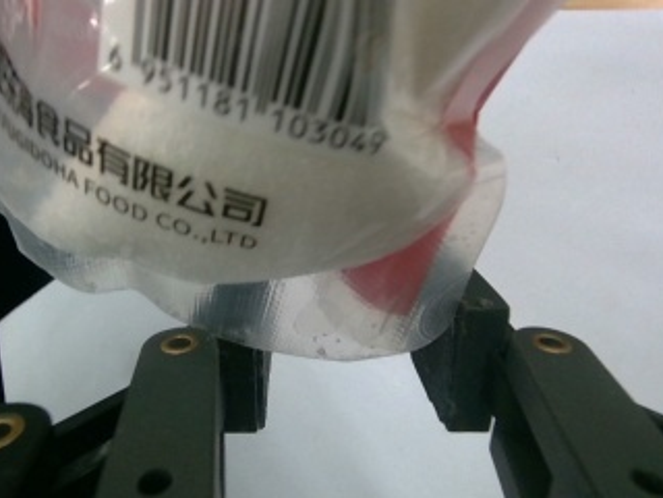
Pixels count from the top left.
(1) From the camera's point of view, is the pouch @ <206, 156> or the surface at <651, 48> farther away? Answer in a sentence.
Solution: The surface at <651, 48> is further away.
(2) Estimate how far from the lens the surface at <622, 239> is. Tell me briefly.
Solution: Somewhere near 0.209 m.
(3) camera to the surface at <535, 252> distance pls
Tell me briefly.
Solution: Estimated at 0.221 m.
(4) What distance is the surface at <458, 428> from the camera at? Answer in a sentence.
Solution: The depth is 0.083 m.
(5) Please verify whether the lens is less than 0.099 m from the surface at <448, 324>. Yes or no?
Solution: yes
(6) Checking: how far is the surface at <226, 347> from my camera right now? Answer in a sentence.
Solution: It's roughly 0.075 m from the lens.
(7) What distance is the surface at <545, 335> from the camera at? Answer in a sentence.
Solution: The depth is 0.075 m.
